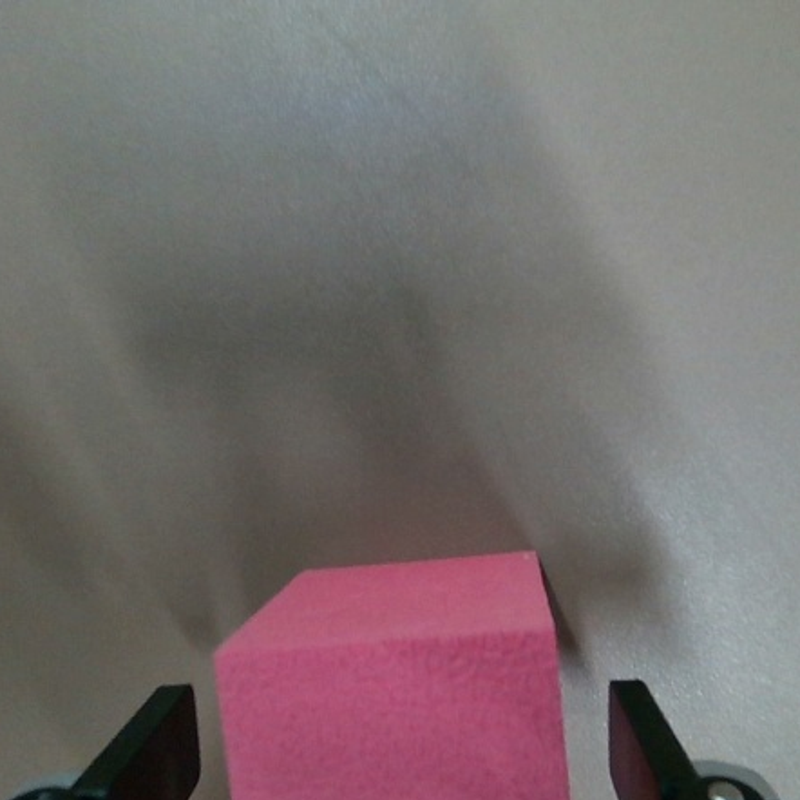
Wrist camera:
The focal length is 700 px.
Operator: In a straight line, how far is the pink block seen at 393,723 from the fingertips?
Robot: 1.8 in
